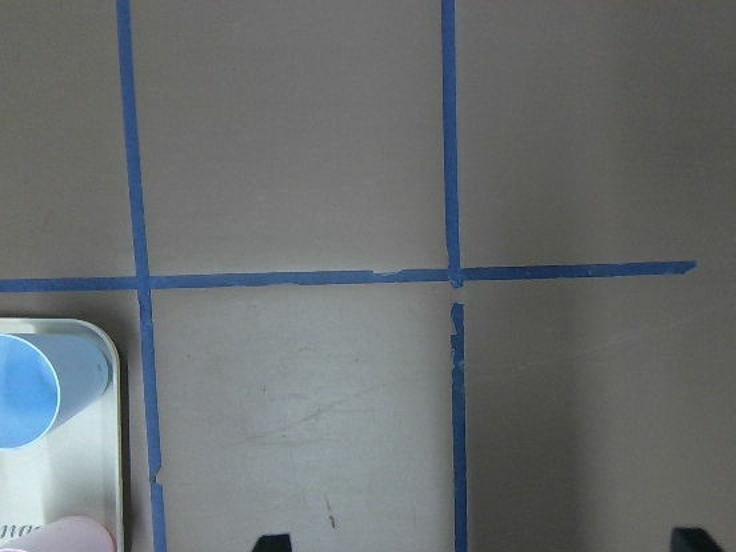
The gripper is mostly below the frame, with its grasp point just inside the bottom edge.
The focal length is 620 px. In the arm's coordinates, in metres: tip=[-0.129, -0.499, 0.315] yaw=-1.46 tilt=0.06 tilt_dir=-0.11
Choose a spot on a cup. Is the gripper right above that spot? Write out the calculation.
Cup: at (55, 374)
Where the gripper would land: (444, 373)
Offset right in the image ≈ -0.253 m
Offset up in the image ≈ 0.015 m
Image right, in the arm's axes = (cos(yaw), sin(yaw)) = (cos(-1.46), sin(-1.46)) = (0.111, -0.994)
Image up, in the arm's axes = (-sin(yaw), cos(yaw)) = (0.994, 0.111)
Move = offset right × image right + offset up × image up = -0.253 × (0.111, -0.994) + 0.015 × (0.994, 0.111) = (-0.013, 0.253) m
New position = tip + move = (-0.129, -0.499) + (-0.013, 0.253) = (-0.142, -0.246) m
Distance to move = √((-0.013)² + 0.253²) = 0.253 m
Lined up (within 0.02 m)? 0.253 ≥ 0.02, so no
